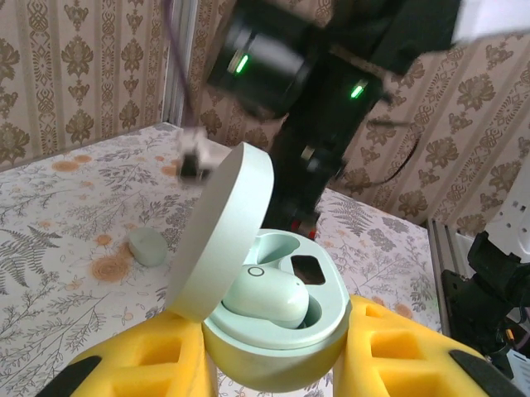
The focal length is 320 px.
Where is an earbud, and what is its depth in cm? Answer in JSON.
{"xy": [263, 293], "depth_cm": 7.4}
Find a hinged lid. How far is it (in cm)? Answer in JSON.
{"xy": [224, 225], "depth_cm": 6.2}
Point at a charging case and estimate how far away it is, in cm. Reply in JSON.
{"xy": [266, 356], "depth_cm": 6.6}
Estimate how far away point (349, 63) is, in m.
0.219
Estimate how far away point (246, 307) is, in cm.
7.4
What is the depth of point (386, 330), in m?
0.070
